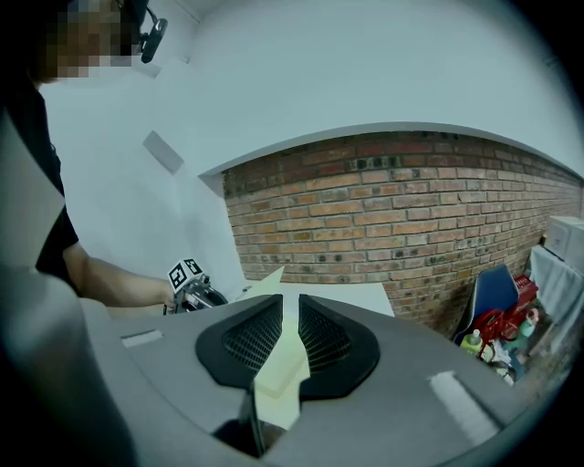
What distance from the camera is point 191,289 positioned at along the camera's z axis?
10.95 inches

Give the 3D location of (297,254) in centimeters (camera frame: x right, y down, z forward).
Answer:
(1.9, 12.6, 69.2)

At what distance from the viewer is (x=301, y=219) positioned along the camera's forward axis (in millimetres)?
643

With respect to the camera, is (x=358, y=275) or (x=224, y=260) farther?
(x=224, y=260)

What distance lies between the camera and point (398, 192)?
489 millimetres

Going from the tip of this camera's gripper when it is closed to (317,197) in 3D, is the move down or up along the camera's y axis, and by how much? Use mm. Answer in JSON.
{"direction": "up", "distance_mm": 195}

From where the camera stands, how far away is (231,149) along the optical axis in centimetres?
49.9

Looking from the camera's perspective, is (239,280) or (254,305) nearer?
(254,305)

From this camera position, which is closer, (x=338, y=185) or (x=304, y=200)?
(x=338, y=185)

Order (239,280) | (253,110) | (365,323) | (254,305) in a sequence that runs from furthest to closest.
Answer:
(239,280), (253,110), (254,305), (365,323)

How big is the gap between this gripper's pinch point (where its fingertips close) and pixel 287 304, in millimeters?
568

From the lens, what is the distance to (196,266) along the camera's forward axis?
336mm

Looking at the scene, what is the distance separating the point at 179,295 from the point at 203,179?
59.6 centimetres

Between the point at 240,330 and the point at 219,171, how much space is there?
75.1 cm

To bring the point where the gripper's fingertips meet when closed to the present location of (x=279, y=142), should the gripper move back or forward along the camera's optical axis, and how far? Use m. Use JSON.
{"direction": "forward", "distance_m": 0.342}

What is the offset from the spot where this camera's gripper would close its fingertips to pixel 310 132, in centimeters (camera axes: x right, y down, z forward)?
(6.5, -37.5, 29.7)

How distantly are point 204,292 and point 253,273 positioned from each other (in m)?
0.512

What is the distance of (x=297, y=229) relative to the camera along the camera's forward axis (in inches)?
26.07

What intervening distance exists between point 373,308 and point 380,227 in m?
0.341

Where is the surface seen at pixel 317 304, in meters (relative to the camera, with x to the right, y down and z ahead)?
(0.016, 0.052, 0.088)

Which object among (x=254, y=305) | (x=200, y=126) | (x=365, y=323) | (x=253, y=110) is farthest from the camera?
(x=200, y=126)

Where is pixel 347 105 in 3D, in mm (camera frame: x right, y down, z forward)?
(176, -406, 343)

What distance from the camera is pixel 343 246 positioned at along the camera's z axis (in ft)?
2.016

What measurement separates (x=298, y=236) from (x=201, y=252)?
0.507m

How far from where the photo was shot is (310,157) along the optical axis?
0.563 metres

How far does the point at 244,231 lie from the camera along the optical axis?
759 mm

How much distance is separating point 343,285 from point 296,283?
25.5cm
